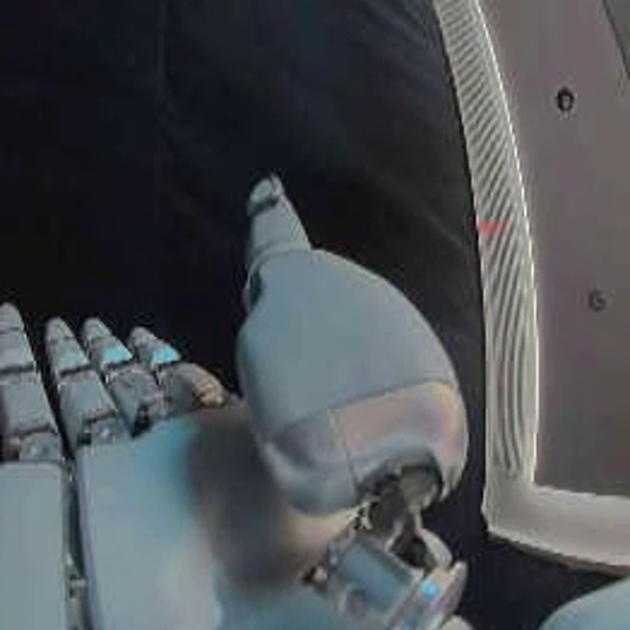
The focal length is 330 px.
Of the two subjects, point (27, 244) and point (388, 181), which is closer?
point (27, 244)

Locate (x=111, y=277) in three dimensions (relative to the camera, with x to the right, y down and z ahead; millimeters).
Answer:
(-380, -42, 530)

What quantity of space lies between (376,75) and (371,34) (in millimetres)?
129

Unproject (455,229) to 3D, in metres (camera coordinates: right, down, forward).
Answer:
(0.533, -0.229, 1.160)

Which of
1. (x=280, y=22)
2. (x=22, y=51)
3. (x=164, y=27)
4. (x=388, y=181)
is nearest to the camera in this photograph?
(x=22, y=51)

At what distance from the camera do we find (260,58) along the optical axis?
68.9 centimetres

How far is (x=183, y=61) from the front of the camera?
579 mm

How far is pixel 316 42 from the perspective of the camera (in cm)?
78.3

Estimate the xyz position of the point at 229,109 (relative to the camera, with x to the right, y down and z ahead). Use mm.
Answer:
(-187, -372, 650)

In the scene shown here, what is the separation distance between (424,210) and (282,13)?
0.673 metres

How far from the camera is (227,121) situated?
0.649 metres

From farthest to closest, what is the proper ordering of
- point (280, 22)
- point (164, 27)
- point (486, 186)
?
point (486, 186) > point (280, 22) > point (164, 27)

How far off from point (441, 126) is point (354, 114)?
1.482 ft

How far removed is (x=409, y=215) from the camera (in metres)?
1.007

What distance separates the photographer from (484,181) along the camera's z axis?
1213 mm

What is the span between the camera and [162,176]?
22.61 inches

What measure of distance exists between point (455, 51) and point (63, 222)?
1.501 meters

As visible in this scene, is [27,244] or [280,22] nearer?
[27,244]

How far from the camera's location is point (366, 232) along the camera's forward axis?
2.958ft

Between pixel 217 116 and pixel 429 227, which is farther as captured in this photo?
pixel 429 227

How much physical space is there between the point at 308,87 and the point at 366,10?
412mm

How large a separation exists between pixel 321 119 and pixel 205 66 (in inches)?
12.98

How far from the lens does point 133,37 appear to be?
0.507 m
